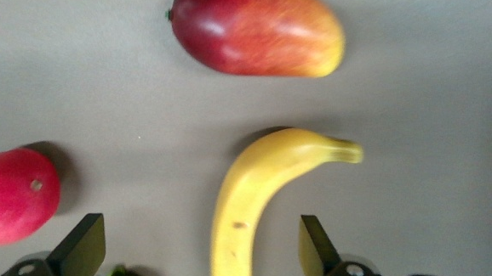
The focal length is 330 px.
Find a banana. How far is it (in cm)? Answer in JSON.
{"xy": [277, 159], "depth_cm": 25.0}
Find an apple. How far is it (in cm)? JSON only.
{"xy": [2, 199], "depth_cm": 24.5}
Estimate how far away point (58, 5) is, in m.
0.273
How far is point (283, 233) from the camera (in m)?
0.302
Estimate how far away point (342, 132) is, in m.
0.275
